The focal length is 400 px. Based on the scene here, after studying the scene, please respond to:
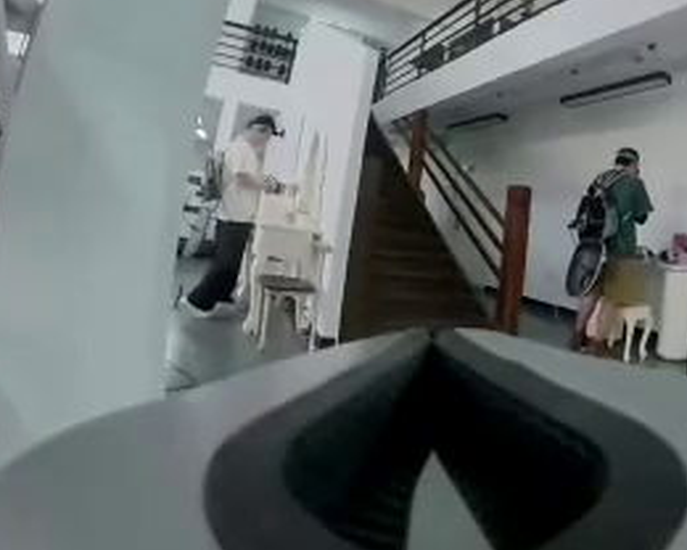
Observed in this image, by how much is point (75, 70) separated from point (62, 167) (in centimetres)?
12.1

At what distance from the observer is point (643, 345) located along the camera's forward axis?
9.026 ft

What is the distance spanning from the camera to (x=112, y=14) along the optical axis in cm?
41.2

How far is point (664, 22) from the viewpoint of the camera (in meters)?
1.669

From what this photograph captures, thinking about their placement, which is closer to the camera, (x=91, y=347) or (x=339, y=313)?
(x=91, y=347)

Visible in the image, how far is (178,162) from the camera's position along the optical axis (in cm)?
50.3

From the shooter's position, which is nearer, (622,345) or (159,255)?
(159,255)

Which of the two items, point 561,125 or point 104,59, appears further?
point 561,125

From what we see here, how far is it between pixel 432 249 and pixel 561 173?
184.2cm

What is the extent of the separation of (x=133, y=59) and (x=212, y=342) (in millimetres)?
2468

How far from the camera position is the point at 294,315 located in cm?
369.3

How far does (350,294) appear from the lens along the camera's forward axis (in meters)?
2.855

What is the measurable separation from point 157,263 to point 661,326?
3.489m

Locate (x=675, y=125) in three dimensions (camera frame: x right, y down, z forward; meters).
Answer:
(3.049, -1.185, 2.669)

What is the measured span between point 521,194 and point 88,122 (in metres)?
3.262

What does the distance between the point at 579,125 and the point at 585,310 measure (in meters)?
2.274

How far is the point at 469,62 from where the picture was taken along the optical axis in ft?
12.499

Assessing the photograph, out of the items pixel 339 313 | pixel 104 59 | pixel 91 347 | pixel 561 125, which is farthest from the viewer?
pixel 561 125

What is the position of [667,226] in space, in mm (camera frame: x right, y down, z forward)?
(2922, -252, 2907)

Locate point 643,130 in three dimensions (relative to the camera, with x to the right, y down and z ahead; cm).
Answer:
(293.3, -124.6, 299.7)

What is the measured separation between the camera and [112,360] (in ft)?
1.674

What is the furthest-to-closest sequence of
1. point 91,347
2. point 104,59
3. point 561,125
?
point 561,125
point 91,347
point 104,59

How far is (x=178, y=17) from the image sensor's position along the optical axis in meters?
0.434
